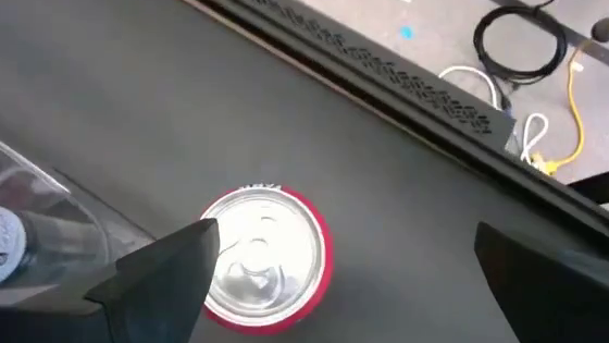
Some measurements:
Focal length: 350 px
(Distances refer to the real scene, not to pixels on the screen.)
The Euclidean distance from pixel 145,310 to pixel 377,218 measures 22.3 cm.
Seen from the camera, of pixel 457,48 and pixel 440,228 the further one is pixel 457,48.
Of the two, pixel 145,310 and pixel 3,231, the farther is pixel 3,231.
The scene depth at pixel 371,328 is 25.3 cm.
